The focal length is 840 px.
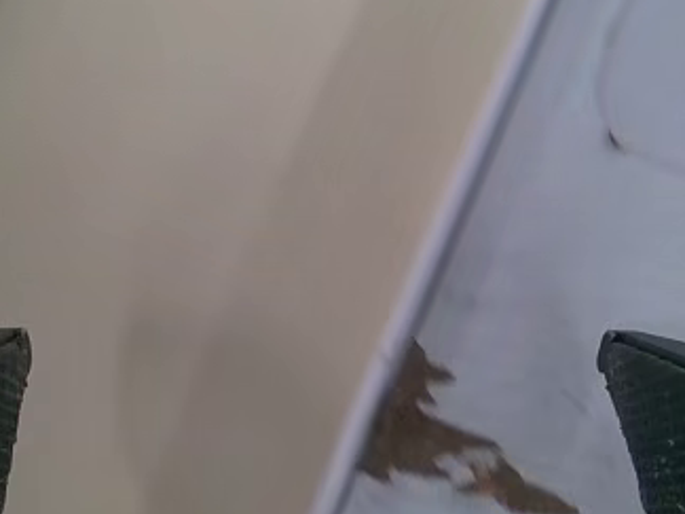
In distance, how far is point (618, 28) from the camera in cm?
12.8

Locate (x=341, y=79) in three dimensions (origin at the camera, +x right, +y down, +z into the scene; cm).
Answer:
(0.0, -2.7, 12.9)

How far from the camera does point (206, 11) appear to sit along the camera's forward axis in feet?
0.43

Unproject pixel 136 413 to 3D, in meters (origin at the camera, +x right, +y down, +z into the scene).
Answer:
(-0.030, 0.023, 0.118)

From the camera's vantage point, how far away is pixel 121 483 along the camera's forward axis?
116 millimetres

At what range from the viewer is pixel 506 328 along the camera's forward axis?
0.388 ft

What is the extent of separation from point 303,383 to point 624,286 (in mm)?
46

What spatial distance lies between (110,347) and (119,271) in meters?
0.01

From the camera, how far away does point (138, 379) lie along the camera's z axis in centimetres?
11.9

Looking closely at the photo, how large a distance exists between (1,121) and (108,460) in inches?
2.21

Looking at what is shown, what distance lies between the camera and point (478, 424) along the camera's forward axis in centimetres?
11.6

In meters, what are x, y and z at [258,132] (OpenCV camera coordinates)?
(-0.013, -0.019, 0.128)

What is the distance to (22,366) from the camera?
0.310 feet

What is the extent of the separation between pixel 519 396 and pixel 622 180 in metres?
0.03

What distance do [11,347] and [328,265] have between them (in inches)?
1.89

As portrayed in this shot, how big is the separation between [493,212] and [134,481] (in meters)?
0.06

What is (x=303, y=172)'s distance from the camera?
0.413 ft

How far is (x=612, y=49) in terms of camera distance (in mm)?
128
